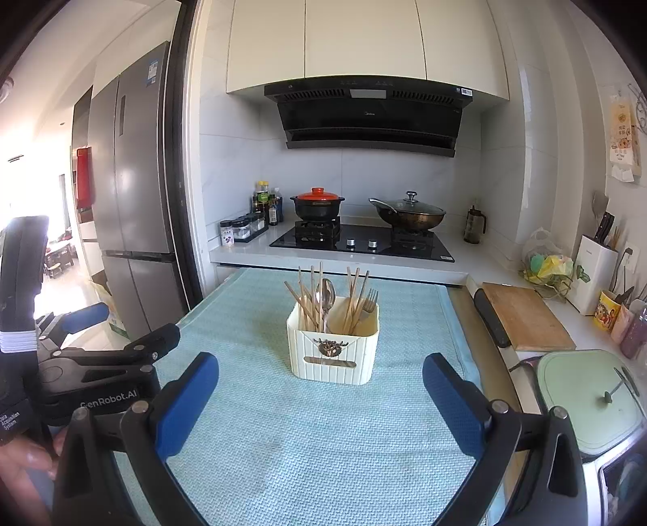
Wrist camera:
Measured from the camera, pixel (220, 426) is 35.3 centimeters away.
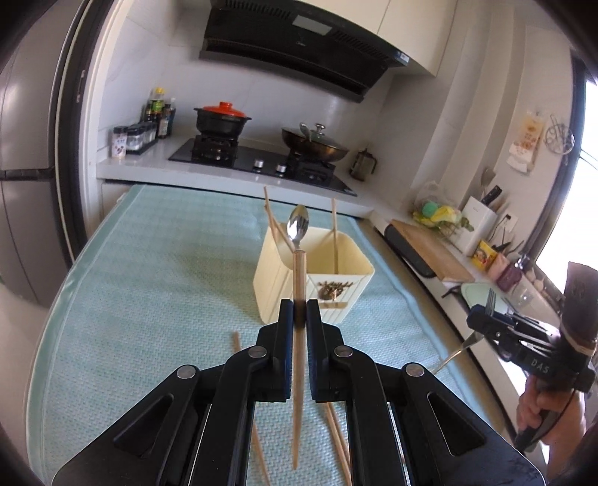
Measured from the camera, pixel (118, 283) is 30.4 centimeters away.
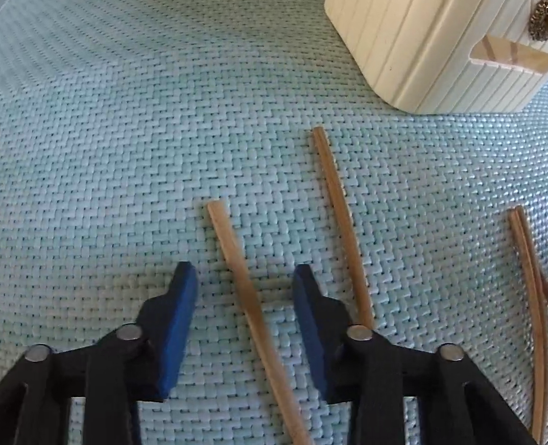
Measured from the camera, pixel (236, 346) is 11.7 centimeters away.
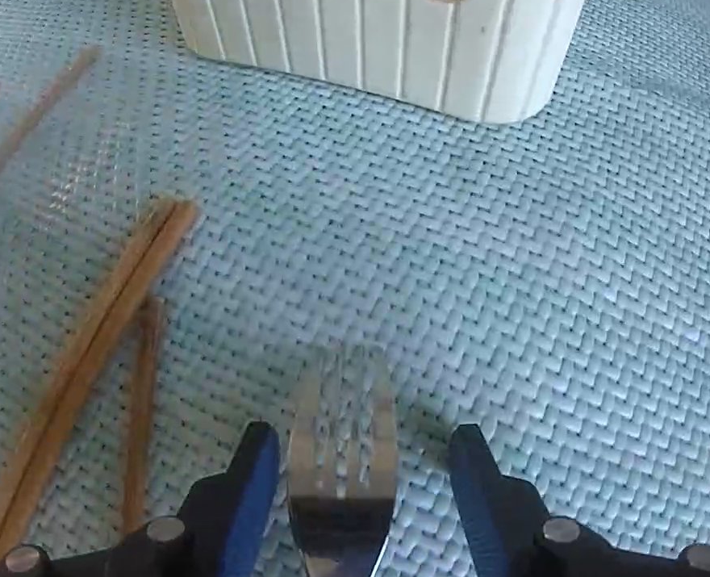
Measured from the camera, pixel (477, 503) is 8.8 centimeters away.
